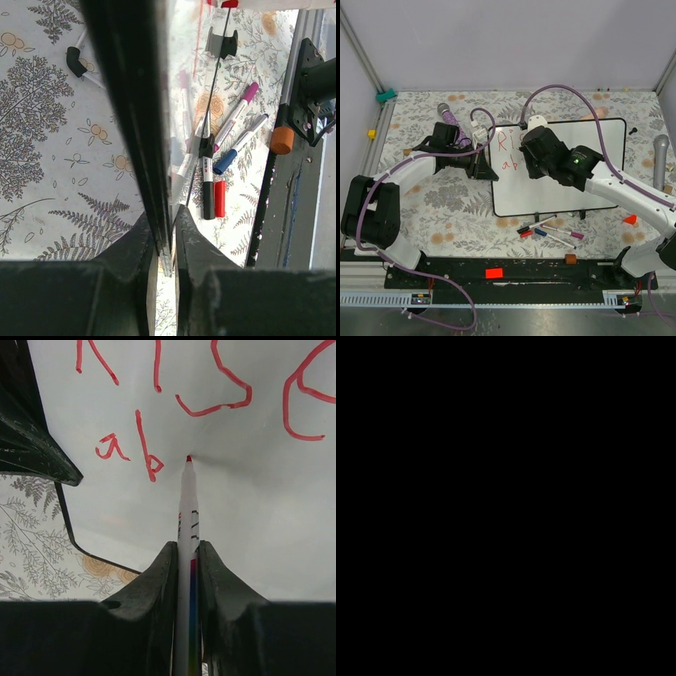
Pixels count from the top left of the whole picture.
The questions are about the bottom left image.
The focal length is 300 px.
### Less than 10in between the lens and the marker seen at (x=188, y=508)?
Yep

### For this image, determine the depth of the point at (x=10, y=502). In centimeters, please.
37.1

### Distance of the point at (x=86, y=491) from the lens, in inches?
9.7

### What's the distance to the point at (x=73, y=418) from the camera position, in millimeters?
189

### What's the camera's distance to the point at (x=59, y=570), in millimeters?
368

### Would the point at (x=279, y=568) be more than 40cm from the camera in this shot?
Nope

